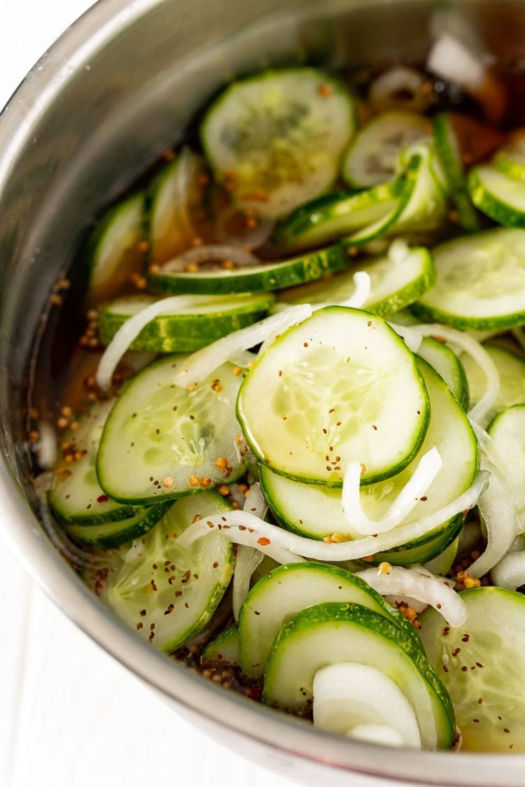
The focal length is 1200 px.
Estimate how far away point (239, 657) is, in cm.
28.3
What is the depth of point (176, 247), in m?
0.351
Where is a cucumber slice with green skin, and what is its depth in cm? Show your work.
Location: (380, 496)
Edge pixels: (287, 527), (476, 444)
Apparent size = sqrt((476 - 287)**2 + (527 - 444)**2) = 206 px
Physical size ~ 4.8 cm
Depth = focal length * physical size / apparent size = 1200 * 4.8 / 206 = 28.0 cm
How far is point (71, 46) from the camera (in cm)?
31.1
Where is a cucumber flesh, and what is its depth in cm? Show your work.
Location: (334, 399)
Edge pixels: (239, 416), (423, 383)
Apparent size = sqrt((423 - 239)**2 + (416 - 383)**2) = 187 px
Physical size ~ 4.4 cm
Depth = focal length * physical size / apparent size = 1200 * 4.4 / 187 = 28.2 cm
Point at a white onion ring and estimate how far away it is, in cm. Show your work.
Location: (237, 343)
Edge pixels: (174, 379), (308, 306)
Apparent size = sqrt((308 - 174)**2 + (379 - 306)**2) = 153 px
Physical size ~ 3.9 cm
Depth = focal length * physical size / apparent size = 1200 * 3.9 / 153 = 30.6 cm
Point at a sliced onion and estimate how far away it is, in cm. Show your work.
Location: (325, 550)
Edge pixels: (178, 543), (476, 501)
Apparent size = sqrt((476 - 178)**2 + (543 - 501)**2) = 301 px
Physical size ~ 7.0 cm
Depth = focal length * physical size / apparent size = 1200 * 7.0 / 301 = 27.9 cm
